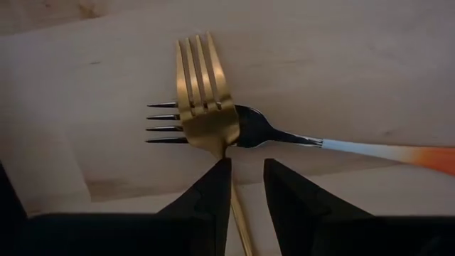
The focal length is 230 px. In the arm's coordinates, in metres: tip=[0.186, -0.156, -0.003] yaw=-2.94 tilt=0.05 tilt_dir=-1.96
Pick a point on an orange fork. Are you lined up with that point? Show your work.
Orange fork: pixel (298, 139)
Spot straight below the gripper: (247, 157)
Gap right in the image: about 0.026 m
Gap up in the image: about 0.012 m
Image right, in the arm's axes = (cos(yaw), sin(yaw)) = (cos(-2.94), sin(-2.94)) = (-0.980, -0.200)
Image up, in the arm's axes = (-sin(yaw), cos(yaw)) = (0.200, -0.980)
Move = gap right * image right + gap up * image up = 0.026 * (-0.980, -0.200) + 0.012 * (0.200, -0.980) = (-0.023, -0.017) m
Target = tip + move = (0.186, -0.156) + (-0.023, -0.017) = (0.163, -0.173) m
Length of the move = sqrt((-0.023)^2 + (-0.017)^2) = 0.029 m
Lined up (within 0.02 m)? 0.029 >= 0.02, so no
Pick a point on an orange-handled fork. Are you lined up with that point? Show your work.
Orange-handled fork: pixel (334, 145)
Spot straight below the gripper: (247, 157)
Gap right in the image: about 0.045 m
Gap up in the image: about 0.007 m
Image right, in the arm's axes = (cos(yaw), sin(yaw)) = (cos(-2.94), sin(-2.94)) = (-0.980, -0.200)
Image up, in the arm's axes = (-sin(yaw), cos(yaw)) = (0.200, -0.980)
Move = gap right * image right + gap up * image up = 0.045 * (-0.980, -0.200) + 0.007 * (0.200, -0.980) = (-0.043, -0.016) m
Target = tip + move = (0.186, -0.156) + (-0.043, -0.016) = (0.143, -0.172) m
Length of the move = sqrt((-0.043)^2 + (-0.016)^2) = 0.046 m
Lined up (within 0.02 m)? 0.046 >= 0.02, so no
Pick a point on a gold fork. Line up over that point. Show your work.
Gold fork: pixel (205, 100)
Spot straight below the gripper: (247, 157)
Gap right in the image: about -0.020 m
Gap up in the image: about 0.033 m
Image right, in the arm's axes = (cos(yaw), sin(yaw)) = (cos(-2.94), sin(-2.94)) = (-0.980, -0.200)
Image up, in the arm's axes = (-sin(yaw), cos(yaw)) = (0.200, -0.980)
Move = gap right * image right + gap up * image up = -0.020 * (-0.980, -0.200) + 0.033 * (0.200, -0.980) = (0.026, -0.028) m
Target = tip + move = (0.186, -0.156) + (0.026, -0.028) = (0.212, -0.184) m
Length of the move = sqrt(0.026^2 + (-0.028)^2) = 0.038 m
Lined up already (within 0.02 m)? 0.038 >= 0.02, so no
